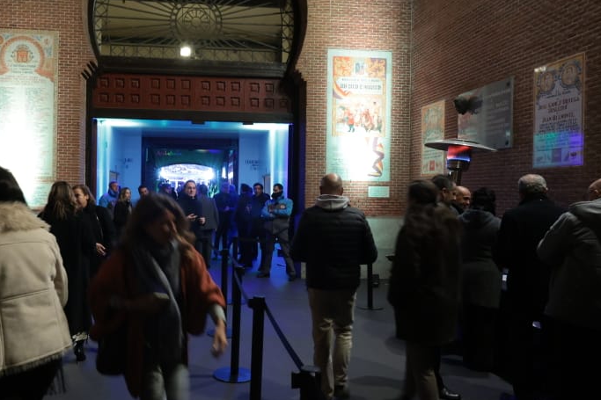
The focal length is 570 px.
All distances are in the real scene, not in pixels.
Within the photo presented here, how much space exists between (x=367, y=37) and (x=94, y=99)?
5.26 m

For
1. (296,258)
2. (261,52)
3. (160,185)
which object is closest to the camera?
(296,258)

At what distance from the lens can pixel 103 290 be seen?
2.68 metres

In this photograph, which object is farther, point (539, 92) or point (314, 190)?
point (314, 190)

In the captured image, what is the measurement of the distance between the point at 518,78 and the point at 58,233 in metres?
6.04

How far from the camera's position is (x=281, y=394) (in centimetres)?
467

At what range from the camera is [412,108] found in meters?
10.9

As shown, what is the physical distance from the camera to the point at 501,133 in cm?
812

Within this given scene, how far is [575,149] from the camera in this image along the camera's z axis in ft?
22.0

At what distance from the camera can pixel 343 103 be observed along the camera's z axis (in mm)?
10625

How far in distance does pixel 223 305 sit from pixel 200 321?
0.17m

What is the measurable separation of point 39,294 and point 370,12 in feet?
31.6

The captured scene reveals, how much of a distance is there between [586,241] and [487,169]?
4.62 meters

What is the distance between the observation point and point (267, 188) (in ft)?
58.8

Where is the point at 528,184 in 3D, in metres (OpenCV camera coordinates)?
(1.75, -0.13, 4.70)

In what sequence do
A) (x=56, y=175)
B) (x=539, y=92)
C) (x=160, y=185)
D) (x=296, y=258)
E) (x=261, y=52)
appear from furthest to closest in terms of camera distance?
(x=160, y=185) → (x=261, y=52) → (x=56, y=175) → (x=539, y=92) → (x=296, y=258)

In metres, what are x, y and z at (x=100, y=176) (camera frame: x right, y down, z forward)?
(-5.33, -0.64, 14.63)

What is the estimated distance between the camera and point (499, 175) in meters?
8.12

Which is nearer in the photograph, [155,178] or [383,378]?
[383,378]

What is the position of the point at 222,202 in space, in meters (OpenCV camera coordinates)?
(-1.74, 0.05, 12.30)

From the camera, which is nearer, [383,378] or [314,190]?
[383,378]

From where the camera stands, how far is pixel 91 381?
477 cm

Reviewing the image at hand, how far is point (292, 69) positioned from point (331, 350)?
7188mm
